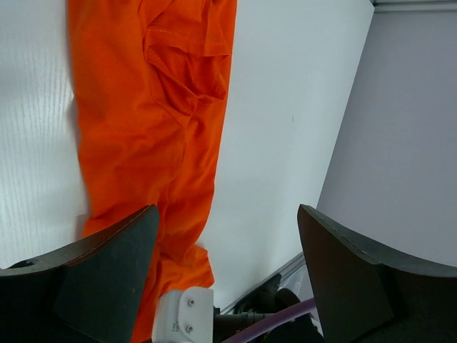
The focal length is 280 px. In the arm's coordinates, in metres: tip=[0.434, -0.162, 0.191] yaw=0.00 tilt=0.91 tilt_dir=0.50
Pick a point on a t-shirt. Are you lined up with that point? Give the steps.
T-shirt: pixel (143, 121)
Where the gripper would land if lowered vertically: (70, 138)
Offset right in the picture: about 0.067 m
Offset up in the picture: about 0.004 m
Picture right, in the arm's axes = (cos(yaw), sin(yaw)) = (cos(0.00), sin(0.00)) = (1.000, 0.000)
Picture up, in the arm's axes = (-sin(yaw), cos(yaw)) = (0.000, 1.000)
Move = offset right * picture right + offset up * picture up = 0.067 * (1.000, 0.000) + 0.004 * (0.000, 1.000) = (0.067, 0.004) m
New position = tip + move = (0.434, -0.162) + (0.067, 0.004) = (0.501, -0.158) m
Length of the move = sqrt(0.067^2 + 0.004^2) = 0.067 m
Lined up (within 0.02 m)? 0.067 >= 0.02, so no
